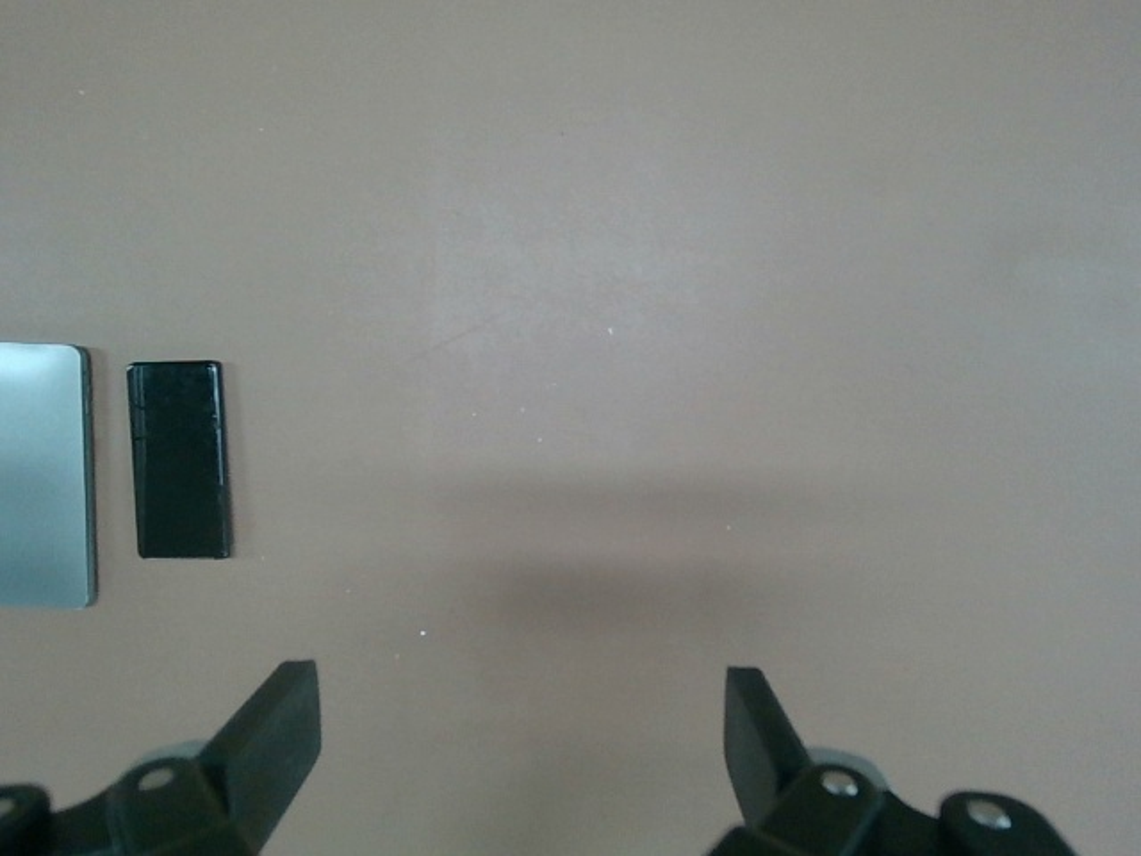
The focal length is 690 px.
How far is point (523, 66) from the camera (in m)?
0.517
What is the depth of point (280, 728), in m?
0.130
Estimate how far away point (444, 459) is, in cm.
54.4
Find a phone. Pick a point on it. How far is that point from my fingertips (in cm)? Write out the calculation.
Where the fingertips would meet: pixel (529, 682), depth ~ 16.4 cm
Phone: pixel (179, 460), depth ~ 54.6 cm
Ahead = object depth - fingertip depth = 54.6 - 16.4 = 38.2 cm
Right of the fingertips ~ -30.5 cm
Down from the fingertips ~ -3.6 cm
Straight-line distance = sqrt(ahead**2 + right**2 + down**2) = sqrt(38.2**2 + (-30.5)**2 + (-3.6)**2) = 49.0 cm
